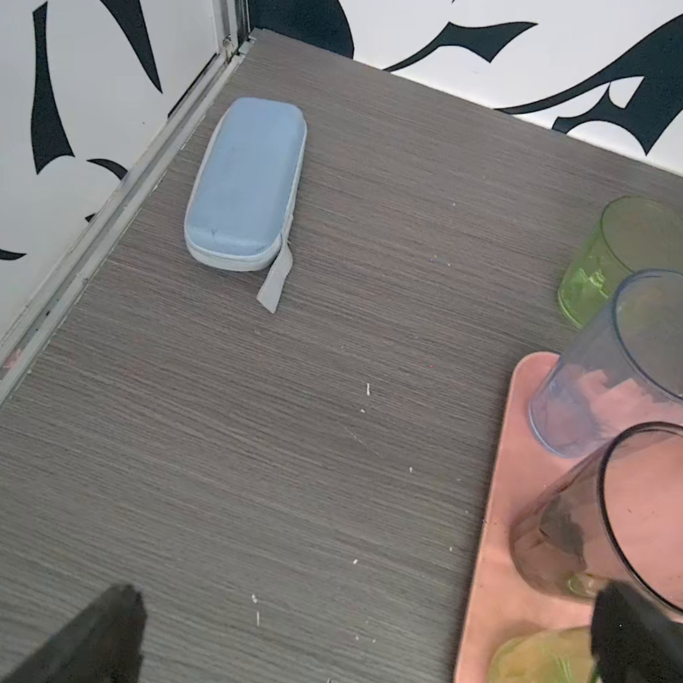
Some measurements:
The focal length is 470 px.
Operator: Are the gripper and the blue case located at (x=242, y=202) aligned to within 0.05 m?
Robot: nope
